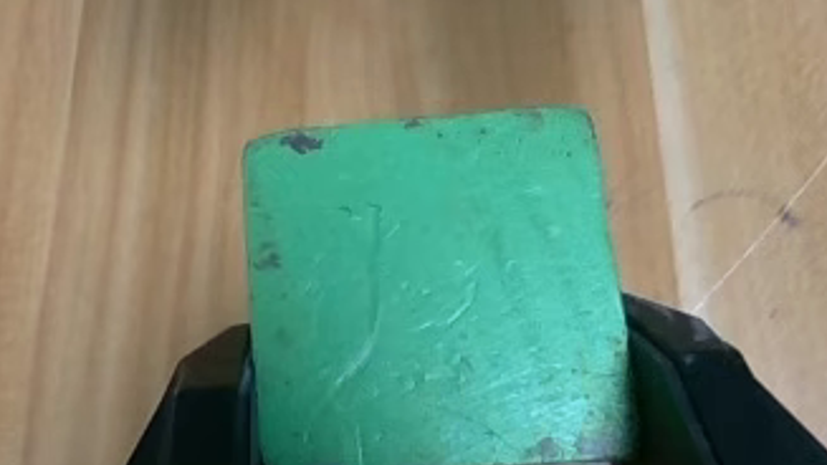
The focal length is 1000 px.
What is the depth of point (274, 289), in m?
0.114
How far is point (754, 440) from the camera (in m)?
0.092
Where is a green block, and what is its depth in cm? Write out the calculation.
Position in the image: (436, 312)
Endpoints: (250, 323), (618, 292)
Size in pixels = √((618 − 250)² + (323 − 292)²) = 369 px
Actual size ≈ 4.1 cm
Distance = focal length × actual size ÷ size in pixels = 1000 × 4.1 ÷ 369 = 11.1 cm
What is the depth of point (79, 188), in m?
0.233
